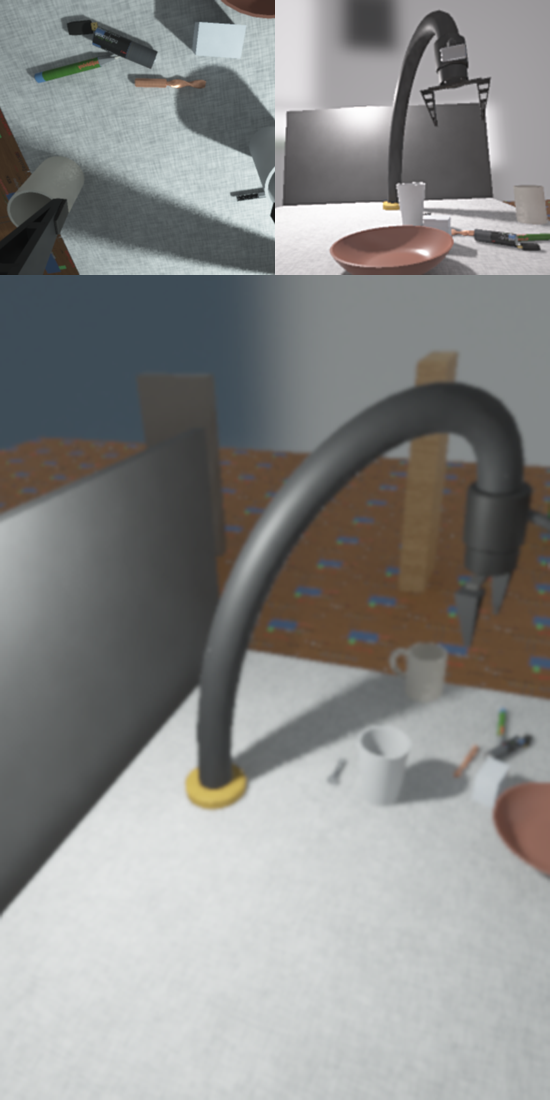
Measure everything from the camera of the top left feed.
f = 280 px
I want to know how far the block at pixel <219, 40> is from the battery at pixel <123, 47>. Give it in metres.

0.100m

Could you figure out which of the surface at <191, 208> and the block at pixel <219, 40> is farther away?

The surface at <191, 208>

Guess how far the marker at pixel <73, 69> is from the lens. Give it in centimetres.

32.4cm

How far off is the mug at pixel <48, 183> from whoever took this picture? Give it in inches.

12.9in

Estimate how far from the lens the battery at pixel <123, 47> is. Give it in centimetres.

30.0cm

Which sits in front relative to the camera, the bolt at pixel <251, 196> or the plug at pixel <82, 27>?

The plug

